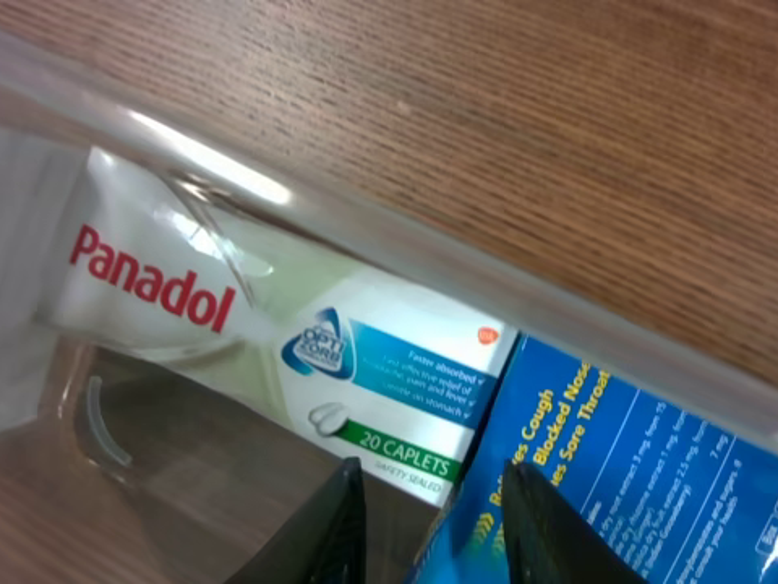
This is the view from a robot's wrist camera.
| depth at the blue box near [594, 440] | 12.6cm |
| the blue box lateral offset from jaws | right by 3.5cm |
